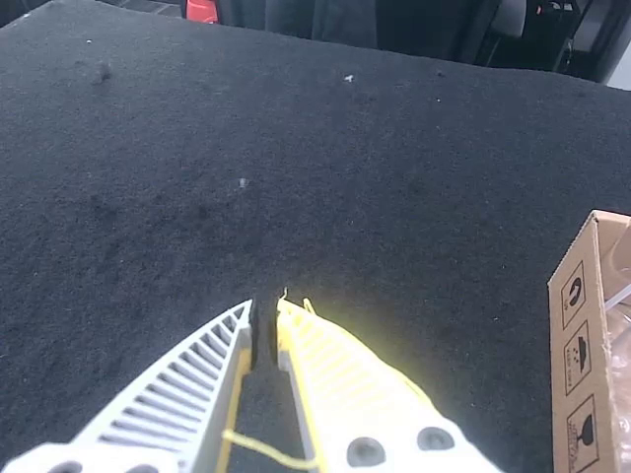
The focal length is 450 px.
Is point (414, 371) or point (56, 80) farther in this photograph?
point (56, 80)

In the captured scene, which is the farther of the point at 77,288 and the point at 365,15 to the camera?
the point at 365,15

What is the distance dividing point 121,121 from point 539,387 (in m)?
0.35

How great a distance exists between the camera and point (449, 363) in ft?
0.78

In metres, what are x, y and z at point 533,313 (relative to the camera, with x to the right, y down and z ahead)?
(0.132, 0.048, 0.258)

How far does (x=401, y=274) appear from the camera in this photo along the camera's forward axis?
27.5 centimetres

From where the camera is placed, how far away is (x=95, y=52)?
1.485ft

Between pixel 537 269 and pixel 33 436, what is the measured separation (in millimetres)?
290

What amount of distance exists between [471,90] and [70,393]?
0.39 meters

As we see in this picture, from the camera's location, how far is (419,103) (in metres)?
0.40

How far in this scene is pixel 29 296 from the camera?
0.26 metres

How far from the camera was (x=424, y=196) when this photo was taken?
320mm

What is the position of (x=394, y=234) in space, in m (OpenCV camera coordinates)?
(0.060, 0.002, 0.296)

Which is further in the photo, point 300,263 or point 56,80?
point 56,80

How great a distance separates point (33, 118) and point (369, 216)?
294mm

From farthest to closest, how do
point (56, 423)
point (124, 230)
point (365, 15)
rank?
1. point (365, 15)
2. point (124, 230)
3. point (56, 423)

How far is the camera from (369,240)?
0.29 metres

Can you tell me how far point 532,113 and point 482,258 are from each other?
17.8 centimetres

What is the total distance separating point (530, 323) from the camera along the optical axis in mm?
254

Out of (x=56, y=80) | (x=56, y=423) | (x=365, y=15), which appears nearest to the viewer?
(x=56, y=423)

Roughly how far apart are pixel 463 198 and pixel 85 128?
11.99 inches

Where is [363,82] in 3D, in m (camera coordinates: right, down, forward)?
(0.055, -0.138, 0.418)

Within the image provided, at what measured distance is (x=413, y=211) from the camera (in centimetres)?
31.0
